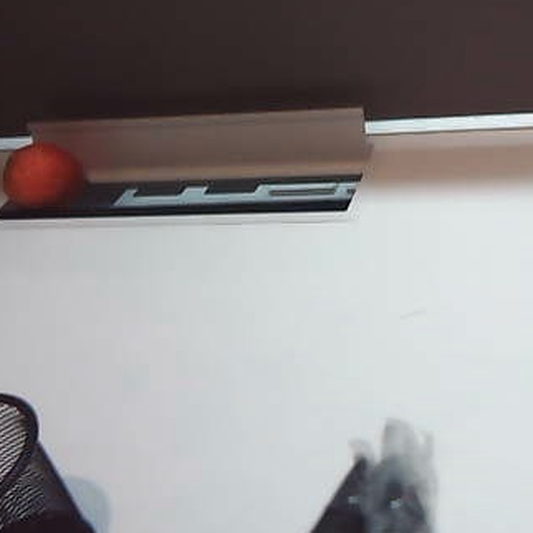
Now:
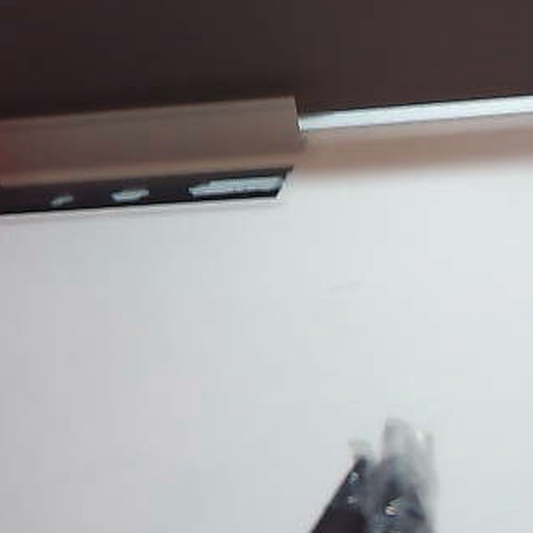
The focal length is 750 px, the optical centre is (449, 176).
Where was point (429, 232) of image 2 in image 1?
[490, 257]
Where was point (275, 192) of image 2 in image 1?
[345, 205]
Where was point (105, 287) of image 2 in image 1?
[195, 299]
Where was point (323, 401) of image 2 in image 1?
[397, 433]
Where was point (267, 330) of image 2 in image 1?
[343, 355]
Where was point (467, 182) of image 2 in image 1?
[525, 203]
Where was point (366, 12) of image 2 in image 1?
[431, 30]
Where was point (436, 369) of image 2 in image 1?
[498, 407]
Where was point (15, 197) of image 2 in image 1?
[105, 196]
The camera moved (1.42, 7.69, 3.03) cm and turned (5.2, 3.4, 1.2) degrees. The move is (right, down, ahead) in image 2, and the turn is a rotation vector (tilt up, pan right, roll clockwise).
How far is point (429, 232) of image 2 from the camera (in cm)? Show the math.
In image 1: (490, 257)
Lens distortion: small
Without the rotation = (490, 257) rotated by (-5.2, -3.4, -1.2) degrees = (448, 326)
Disparity in y = 326 - 232 = 94 px
Pixels from centre = 326 - 176 = 150 px
Depth = (focal length * move down - pixels from centre * move ahead) / disparity = (750 * 7.69 - 150 * 3.03) / 94 = (5767.5 - 454.5) / 94 = 5313 / 94 = 56.5 cm
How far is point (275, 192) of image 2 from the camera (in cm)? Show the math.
In image 1: (345, 205)
Lens distortion: small
Without the rotation = (345, 205) rotated by (-5.2, -3.4, -1.2) degrees = (300, 277)
Disparity in y = 277 - 192 = 85 px
Pixels from centre = 277 - 176 = 101 px
Depth = (focal length * move down - pixels from centre * move ahead) / disparity = (750 * 7.69 - 101 * 3.03) / 85 = (5767.5 - 306.03) / 85 = 5461.47 / 85 = 64.3 cm
